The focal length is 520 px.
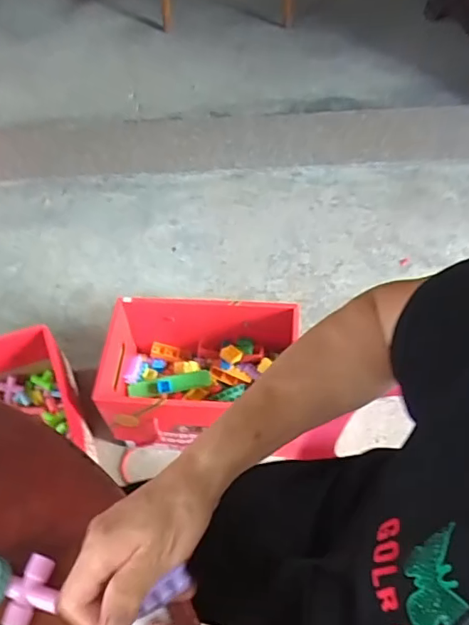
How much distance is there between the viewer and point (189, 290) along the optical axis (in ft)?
4.424

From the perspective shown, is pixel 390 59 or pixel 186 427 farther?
pixel 390 59

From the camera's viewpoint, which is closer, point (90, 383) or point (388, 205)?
point (90, 383)

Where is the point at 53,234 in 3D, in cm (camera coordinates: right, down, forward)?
(-52.4, -22.1, 152.9)

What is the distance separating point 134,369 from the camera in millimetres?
1171

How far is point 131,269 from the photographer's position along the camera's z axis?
140.2cm

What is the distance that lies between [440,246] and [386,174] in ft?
0.965

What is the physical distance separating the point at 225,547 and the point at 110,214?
4.144ft

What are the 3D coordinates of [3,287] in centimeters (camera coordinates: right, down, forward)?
(-64.2, -6.7, 145.7)

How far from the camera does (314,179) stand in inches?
62.13

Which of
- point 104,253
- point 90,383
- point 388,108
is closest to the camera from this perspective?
point 90,383

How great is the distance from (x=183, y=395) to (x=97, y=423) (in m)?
0.200

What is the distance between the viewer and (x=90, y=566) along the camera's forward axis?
29.6 cm

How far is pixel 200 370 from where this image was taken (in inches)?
43.59

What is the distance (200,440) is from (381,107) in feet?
5.779

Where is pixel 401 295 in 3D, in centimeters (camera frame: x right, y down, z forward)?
(12.7, -1.2, 40.5)

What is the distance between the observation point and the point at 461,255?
1.384 m

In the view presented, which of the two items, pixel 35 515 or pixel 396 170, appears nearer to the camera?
pixel 35 515

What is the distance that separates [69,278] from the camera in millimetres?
1430

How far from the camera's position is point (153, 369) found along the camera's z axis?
1.154 meters

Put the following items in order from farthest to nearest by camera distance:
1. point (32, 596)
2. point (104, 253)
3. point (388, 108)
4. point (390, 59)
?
point (390, 59), point (388, 108), point (104, 253), point (32, 596)

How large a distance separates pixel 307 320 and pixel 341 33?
138.6 cm

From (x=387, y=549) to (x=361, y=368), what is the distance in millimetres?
128
